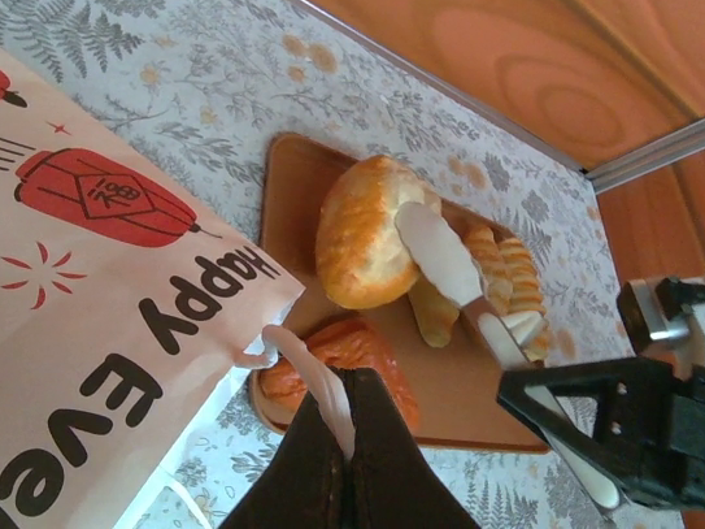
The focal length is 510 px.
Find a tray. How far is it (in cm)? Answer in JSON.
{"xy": [455, 378], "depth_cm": 50.5}
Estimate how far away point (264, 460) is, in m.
0.361
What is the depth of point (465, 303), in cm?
33.3
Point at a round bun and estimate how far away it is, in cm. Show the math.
Position in the image: (365, 263)
Edges: (347, 308), (396, 162)
Apparent size = √((396 - 347)² + (308 - 162)²) = 154 px
True size ≈ 11.9 cm
Depth = focal length · true size / apparent size = 510 · 11.9 / 154 = 39.4 cm
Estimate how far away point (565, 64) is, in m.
0.740
